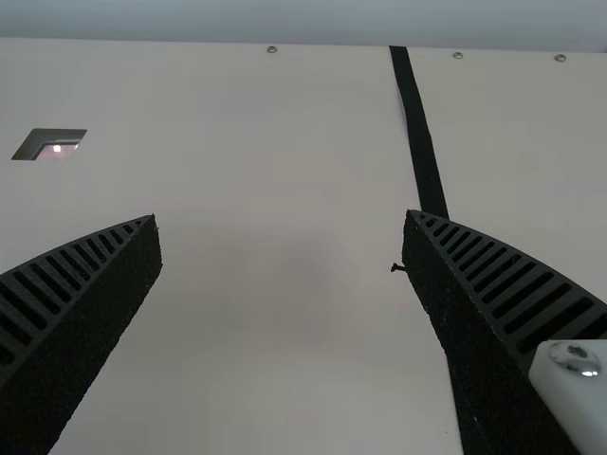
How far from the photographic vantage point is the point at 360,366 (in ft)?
0.86

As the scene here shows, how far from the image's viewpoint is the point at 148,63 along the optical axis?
1.623 feet

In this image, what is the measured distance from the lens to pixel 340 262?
31.3 centimetres

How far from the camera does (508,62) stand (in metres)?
0.50

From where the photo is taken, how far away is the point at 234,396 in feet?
0.82

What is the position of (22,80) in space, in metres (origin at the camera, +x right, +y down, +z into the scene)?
(-0.362, -0.189, 0.473)

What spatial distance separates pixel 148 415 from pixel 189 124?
0.30 metres

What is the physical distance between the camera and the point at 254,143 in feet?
1.31

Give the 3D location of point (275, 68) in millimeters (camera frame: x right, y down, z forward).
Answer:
(-38, -208, 487)

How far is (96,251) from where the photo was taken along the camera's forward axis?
0.10 metres

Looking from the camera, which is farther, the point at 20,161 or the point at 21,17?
the point at 21,17

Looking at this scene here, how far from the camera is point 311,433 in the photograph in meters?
0.24

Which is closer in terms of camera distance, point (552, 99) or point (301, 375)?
point (301, 375)

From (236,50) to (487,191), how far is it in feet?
1.24

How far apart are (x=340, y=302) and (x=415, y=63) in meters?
0.36

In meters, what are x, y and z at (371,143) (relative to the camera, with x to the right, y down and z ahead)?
(0.072, -0.090, 0.401)

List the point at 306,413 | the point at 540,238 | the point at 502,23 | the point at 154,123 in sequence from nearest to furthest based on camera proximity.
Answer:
the point at 306,413
the point at 540,238
the point at 154,123
the point at 502,23

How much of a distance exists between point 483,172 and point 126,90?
42.6cm

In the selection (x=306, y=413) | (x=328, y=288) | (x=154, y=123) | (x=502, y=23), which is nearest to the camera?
(x=306, y=413)

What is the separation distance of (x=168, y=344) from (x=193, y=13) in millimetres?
485

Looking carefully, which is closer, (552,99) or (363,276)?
(363,276)

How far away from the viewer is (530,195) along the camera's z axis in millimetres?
357

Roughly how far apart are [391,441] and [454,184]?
24.0 cm
